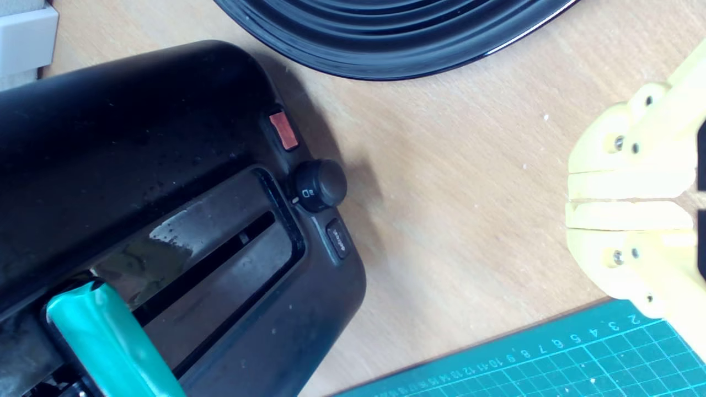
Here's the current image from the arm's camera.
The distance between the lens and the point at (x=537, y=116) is 0.298m.
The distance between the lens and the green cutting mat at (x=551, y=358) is 0.371m.
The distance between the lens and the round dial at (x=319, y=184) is 0.323m.
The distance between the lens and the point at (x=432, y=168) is 0.353m.
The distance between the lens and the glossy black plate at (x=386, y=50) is 0.319m.
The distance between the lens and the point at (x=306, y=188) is 0.327m.
